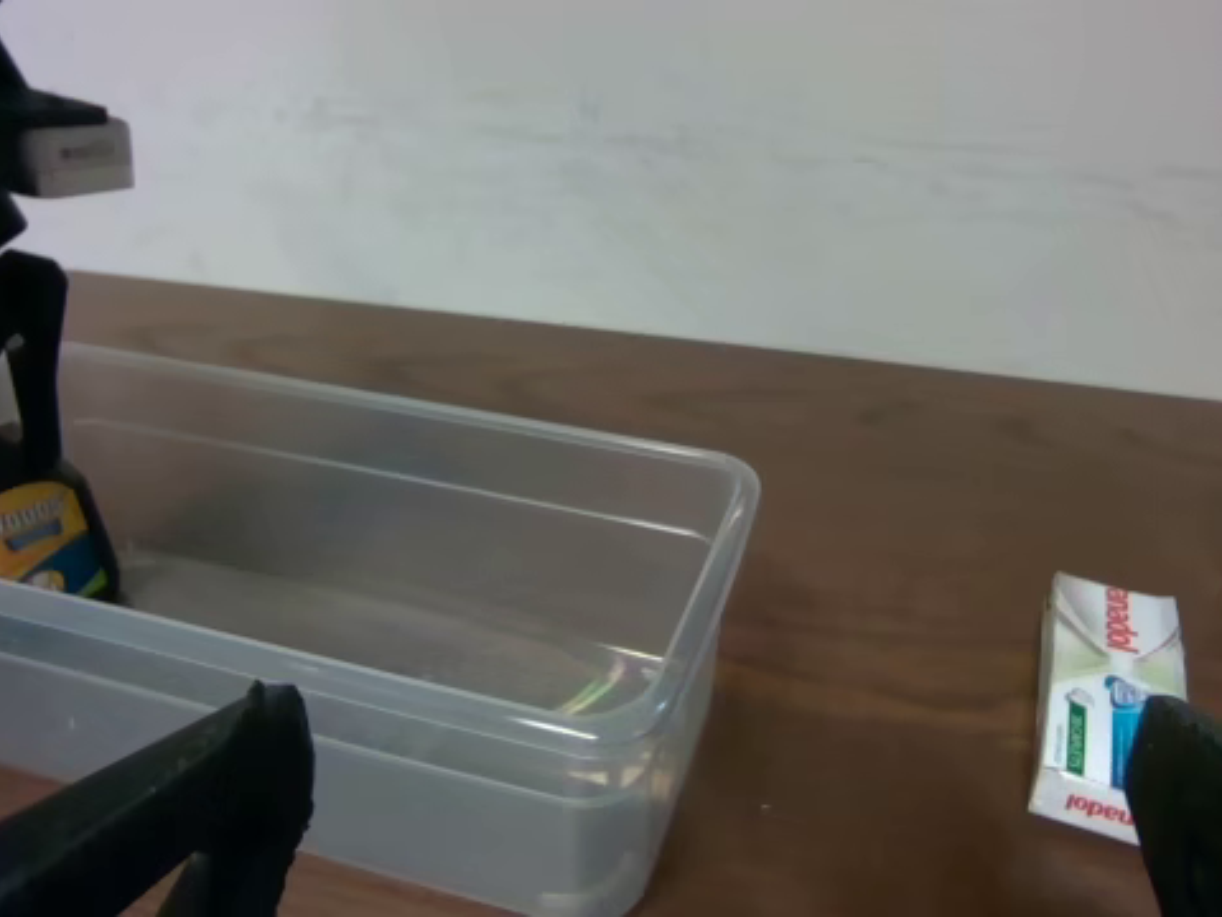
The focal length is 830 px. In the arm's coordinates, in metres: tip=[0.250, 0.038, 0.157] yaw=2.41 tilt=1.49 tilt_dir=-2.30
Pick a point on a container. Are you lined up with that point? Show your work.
Container: pixel (451, 564)
Where the gripper would land, going straight down: below the picture
Offset right in the picture ≈ -0.115 m
Offset up in the picture ≈ 0.217 m
Picture right, in the arm's axes = (cos(yaw), sin(yaw)) = (cos(2.41), sin(2.41)) = (-0.744, 0.668)
Picture up, in the arm's axes = (-sin(yaw), cos(yaw)) = (-0.668, -0.744)
Move = offset right × picture right + offset up × picture up = -0.115 × (-0.744, 0.668) + 0.217 × (-0.668, -0.744) = (-0.059, -0.238) m
New position = tip + move = (0.250, 0.038) + (-0.059, -0.238) = (0.191, -0.200) m
Distance to move = √((-0.059)² + (-0.238)²) = 0.245 m
Lined up (within 0.02 m)? 0.245 ≥ 0.02, so no
